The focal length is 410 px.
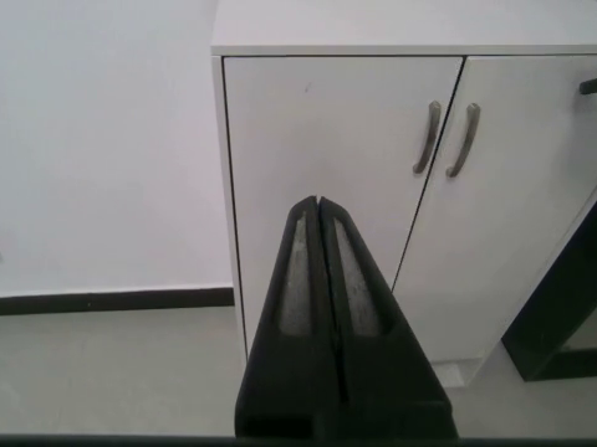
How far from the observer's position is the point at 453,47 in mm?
376

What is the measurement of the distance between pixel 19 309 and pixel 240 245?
731 mm

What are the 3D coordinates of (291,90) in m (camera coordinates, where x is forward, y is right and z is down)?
(0.380, -0.007, -0.124)

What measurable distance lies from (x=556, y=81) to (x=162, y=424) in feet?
2.763

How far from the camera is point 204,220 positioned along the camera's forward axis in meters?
0.807

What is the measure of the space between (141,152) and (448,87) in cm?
50.7

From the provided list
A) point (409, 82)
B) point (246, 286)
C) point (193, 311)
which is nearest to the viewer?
point (409, 82)

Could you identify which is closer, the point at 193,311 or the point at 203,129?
the point at 203,129

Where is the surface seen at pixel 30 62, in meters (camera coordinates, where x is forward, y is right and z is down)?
(0.579, -0.391, -0.235)

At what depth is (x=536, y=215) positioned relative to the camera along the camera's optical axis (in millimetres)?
536

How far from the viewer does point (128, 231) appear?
2.645 feet

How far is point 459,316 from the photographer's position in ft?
2.229

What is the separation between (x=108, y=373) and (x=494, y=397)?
83.1cm

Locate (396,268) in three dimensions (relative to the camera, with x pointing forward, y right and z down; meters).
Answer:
(0.585, 0.139, 0.065)

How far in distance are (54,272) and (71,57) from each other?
1.613 feet

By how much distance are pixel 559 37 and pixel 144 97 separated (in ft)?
1.778

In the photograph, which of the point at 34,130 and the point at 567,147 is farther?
the point at 34,130

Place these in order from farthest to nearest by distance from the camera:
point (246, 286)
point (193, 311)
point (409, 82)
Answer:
1. point (193, 311)
2. point (246, 286)
3. point (409, 82)

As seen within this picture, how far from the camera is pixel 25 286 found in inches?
34.61

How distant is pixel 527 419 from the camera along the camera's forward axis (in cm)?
85.6

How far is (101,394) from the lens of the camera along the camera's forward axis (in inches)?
32.35

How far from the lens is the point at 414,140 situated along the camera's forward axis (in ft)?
1.447

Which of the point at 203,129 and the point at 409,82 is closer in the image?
the point at 409,82
